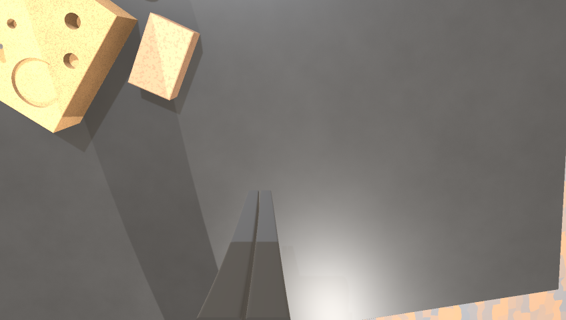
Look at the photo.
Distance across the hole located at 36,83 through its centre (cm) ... 4.1 cm
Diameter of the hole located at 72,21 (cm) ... 1.3 cm
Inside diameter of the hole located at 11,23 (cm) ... 0.8 cm
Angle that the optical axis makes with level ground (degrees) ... 73°
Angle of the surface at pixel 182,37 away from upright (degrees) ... 90°
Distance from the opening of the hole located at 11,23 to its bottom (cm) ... 0.8 cm
